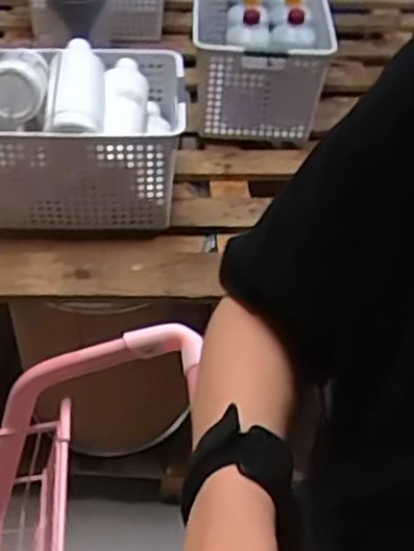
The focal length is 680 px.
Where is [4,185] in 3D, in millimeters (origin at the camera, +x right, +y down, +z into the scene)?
(-326, -144, 1082)

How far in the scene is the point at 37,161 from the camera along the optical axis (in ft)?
3.381

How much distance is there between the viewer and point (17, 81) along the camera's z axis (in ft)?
3.213

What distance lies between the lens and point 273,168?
1318 mm

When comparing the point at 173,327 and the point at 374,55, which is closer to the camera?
the point at 173,327

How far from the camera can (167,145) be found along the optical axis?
3.425 feet

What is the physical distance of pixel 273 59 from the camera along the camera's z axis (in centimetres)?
123.1

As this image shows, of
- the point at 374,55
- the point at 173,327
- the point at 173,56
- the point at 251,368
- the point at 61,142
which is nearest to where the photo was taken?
the point at 251,368

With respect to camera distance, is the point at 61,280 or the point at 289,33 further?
the point at 289,33

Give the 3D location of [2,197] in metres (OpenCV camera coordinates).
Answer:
(-0.337, -0.129, 1.108)

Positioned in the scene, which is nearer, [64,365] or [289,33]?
[64,365]

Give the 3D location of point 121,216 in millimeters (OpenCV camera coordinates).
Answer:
(-143, -99, 1135)

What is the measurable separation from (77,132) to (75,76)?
0.527 feet

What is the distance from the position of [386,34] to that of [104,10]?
0.716 meters

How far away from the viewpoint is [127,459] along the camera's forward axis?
4.792 ft

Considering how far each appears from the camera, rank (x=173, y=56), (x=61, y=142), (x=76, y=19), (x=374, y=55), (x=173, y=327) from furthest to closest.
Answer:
(x=374, y=55)
(x=76, y=19)
(x=173, y=56)
(x=61, y=142)
(x=173, y=327)

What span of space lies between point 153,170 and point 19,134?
214mm

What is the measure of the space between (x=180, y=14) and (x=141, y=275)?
0.973 meters

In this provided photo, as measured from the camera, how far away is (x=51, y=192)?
1.084m

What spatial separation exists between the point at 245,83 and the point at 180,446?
29.88 inches

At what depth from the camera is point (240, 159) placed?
132.0 centimetres

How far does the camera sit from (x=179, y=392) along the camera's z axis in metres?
1.443

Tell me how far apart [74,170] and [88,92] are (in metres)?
0.157
